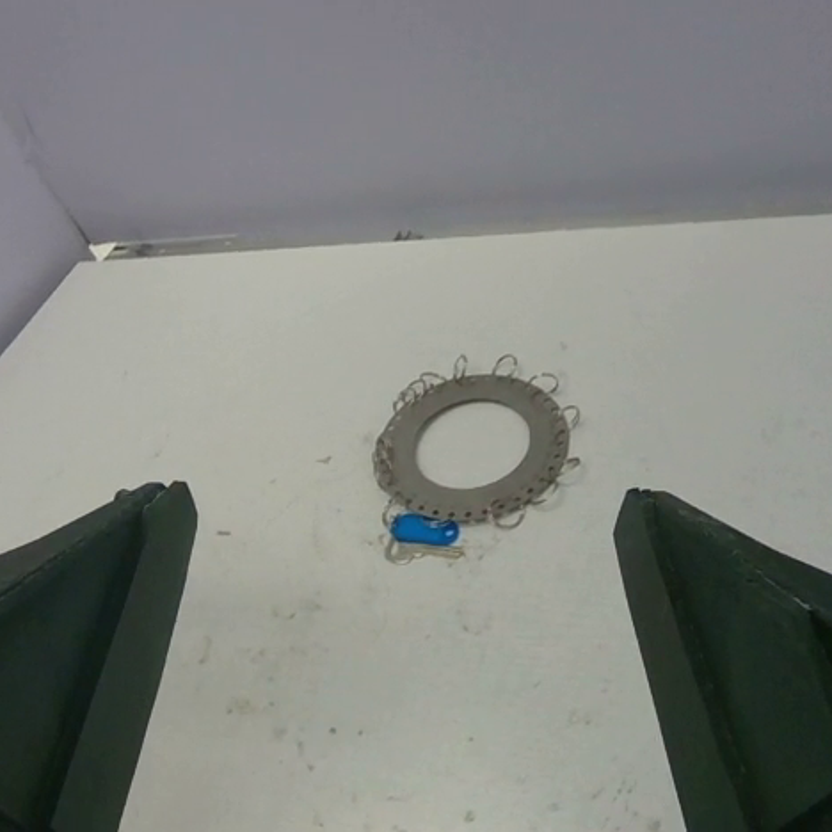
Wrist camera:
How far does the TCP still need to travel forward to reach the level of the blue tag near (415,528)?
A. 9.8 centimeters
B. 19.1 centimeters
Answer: B
